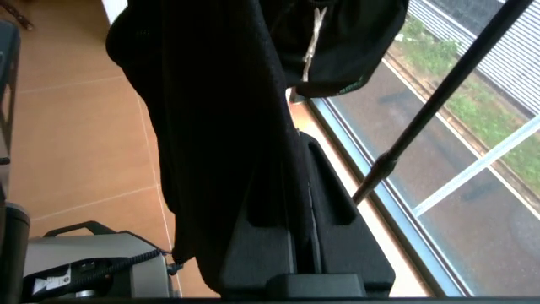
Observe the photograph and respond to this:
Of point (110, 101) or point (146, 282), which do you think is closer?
point (146, 282)

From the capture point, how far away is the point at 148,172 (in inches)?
49.11

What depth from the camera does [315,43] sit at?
563 millimetres

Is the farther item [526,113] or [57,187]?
[57,187]

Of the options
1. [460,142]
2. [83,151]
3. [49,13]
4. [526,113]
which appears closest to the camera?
[526,113]

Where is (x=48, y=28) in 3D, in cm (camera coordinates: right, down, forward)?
(-143.3, -81.6, 177.2)

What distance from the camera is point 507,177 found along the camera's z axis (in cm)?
89.1

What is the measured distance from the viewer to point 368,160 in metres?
1.35

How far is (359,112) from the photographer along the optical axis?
1.43 meters

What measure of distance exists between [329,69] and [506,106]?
1.993ft

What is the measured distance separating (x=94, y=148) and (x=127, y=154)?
0.16 meters

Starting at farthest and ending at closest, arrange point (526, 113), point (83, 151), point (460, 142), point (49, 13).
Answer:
point (49, 13)
point (83, 151)
point (460, 142)
point (526, 113)

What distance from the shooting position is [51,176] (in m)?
1.20

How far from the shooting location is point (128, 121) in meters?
1.40

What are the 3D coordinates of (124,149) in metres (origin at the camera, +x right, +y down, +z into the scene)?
(-0.683, -0.012, 1.304)

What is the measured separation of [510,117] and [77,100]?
74.07 inches

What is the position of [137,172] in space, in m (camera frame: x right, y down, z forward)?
(-0.589, 0.093, 1.244)

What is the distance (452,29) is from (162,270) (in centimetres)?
119.1

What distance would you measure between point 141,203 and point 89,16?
1.54m

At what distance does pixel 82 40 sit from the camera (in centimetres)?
173.4

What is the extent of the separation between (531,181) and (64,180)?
175.7 cm

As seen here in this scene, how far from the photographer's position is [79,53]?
165.9cm

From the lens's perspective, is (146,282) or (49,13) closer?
(146,282)
